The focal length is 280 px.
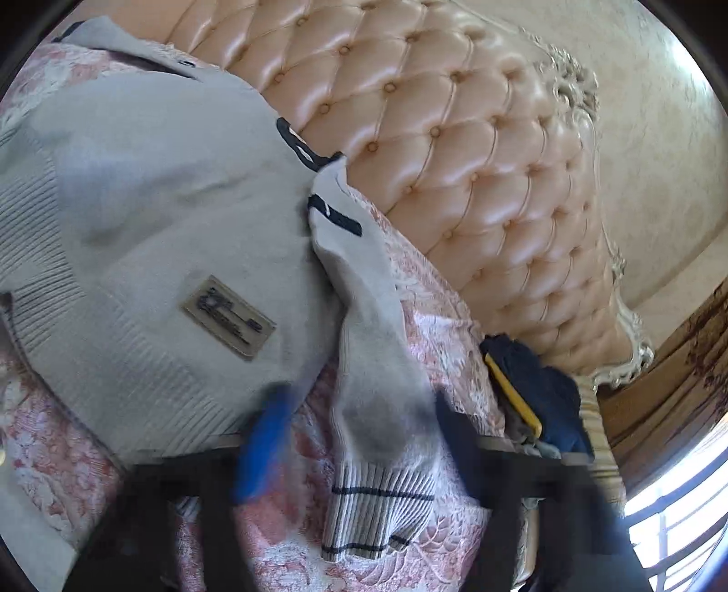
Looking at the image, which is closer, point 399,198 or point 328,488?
point 328,488

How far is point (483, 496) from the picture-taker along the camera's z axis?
61mm

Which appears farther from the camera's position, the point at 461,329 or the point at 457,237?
the point at 457,237

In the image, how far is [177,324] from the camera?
10.4 cm

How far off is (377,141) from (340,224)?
377 millimetres

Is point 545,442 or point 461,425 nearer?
point 461,425

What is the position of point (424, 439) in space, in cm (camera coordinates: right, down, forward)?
(2.7, 5.3, 10.7)

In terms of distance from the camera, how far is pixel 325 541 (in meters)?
0.089

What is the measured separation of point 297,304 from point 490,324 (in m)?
0.699

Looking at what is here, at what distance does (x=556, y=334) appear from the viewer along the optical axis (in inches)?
29.64

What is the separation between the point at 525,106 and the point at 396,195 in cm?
39.7

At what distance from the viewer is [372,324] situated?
5.31 inches

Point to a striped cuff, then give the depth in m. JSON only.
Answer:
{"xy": [378, 506], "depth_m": 0.095}

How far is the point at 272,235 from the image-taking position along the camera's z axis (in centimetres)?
18.3

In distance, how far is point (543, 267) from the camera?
0.628 m

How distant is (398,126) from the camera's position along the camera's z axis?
47.3 cm

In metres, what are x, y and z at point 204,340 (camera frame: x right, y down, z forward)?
(-0.070, 0.012, 0.110)

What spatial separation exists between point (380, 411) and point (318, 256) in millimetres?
119
